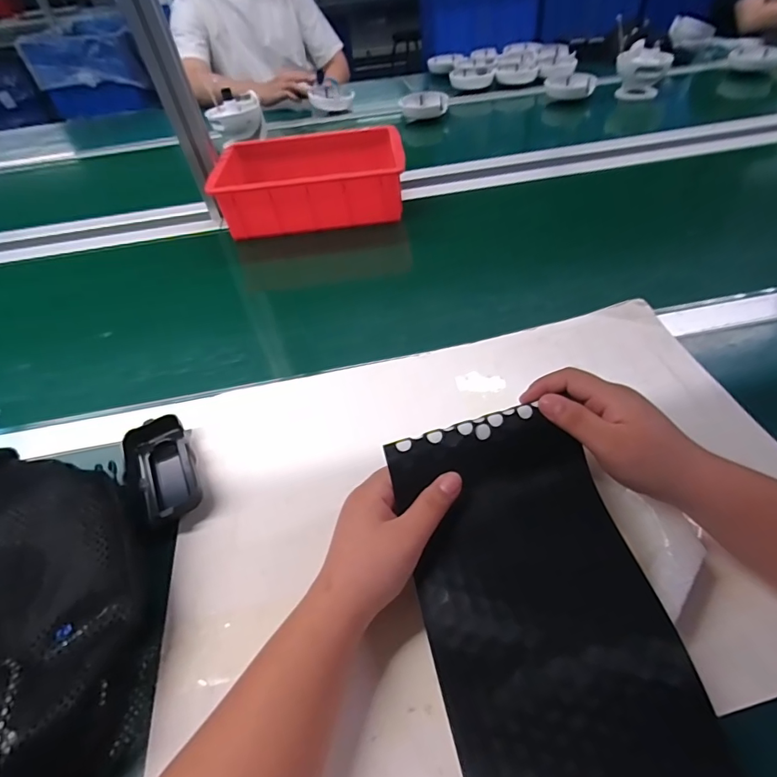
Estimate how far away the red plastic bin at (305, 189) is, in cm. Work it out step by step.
Opposite edges: (205, 191), (405, 168)
True span ≈ 33.5 cm
Span in the image = √((405 - 205)² + (191 - 168)²) = 201 px
Focal length ≈ 440 px
Distance from the camera = focal length × true span / span in the image = 440 × 33.5 / 201 = 73.3 cm
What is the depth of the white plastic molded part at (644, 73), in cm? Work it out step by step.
Opposite edges: (643, 38), (643, 100)
True span ≈ 14.1 cm
Span in the image = 100 - 38 = 62 px
Distance from the camera = focal length × true span / span in the image = 440 × 14.1 / 62 = 100.1 cm
